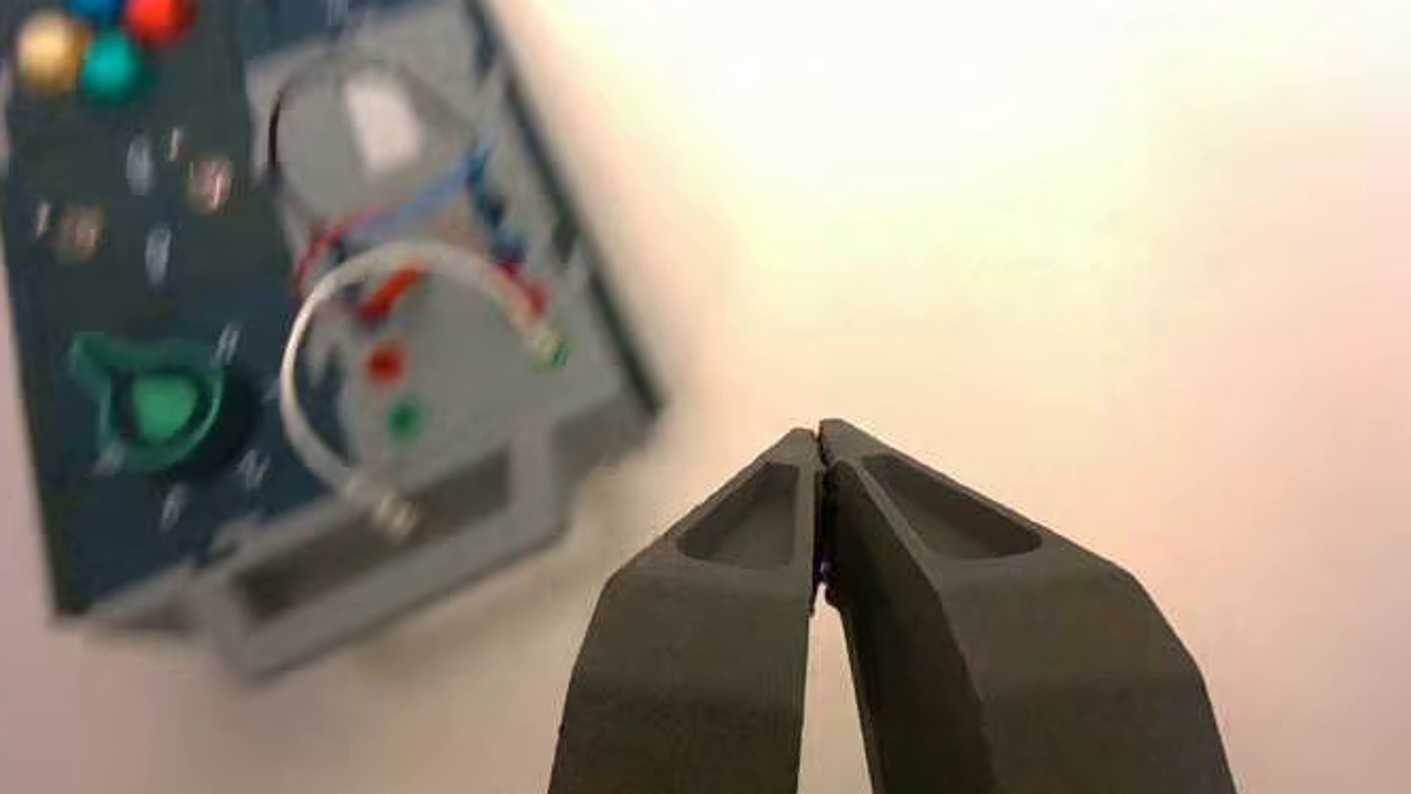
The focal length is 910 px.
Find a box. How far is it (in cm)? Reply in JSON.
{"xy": [215, 491], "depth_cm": 31.6}
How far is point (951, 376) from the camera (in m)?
0.400
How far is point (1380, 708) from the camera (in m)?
0.337
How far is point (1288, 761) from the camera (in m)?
0.330
